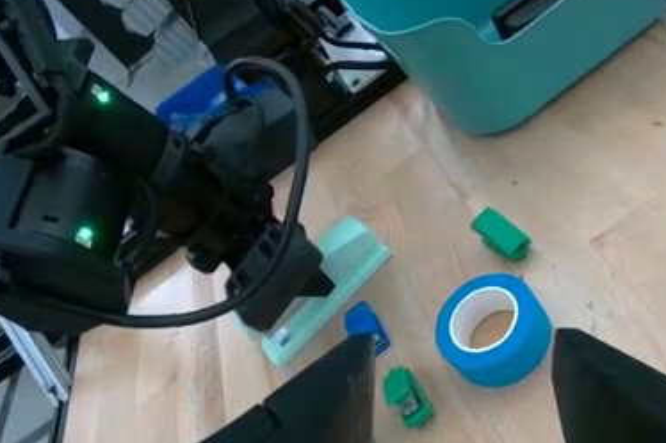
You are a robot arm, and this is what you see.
The blue tape roll seen at (492,331) sits 9.4 in from the gripper's fingertips.
